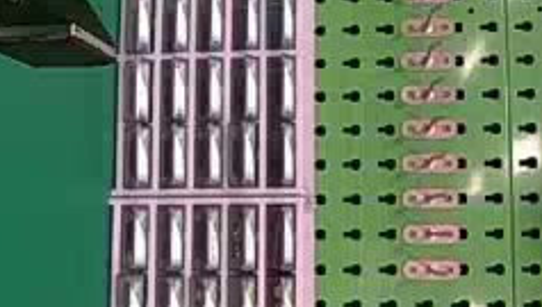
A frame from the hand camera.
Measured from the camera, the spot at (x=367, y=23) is 72.6cm away.
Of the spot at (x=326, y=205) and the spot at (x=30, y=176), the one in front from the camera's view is the spot at (x=30, y=176).
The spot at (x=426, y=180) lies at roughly 67.3cm from the camera.
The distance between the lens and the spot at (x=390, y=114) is 69.8cm.
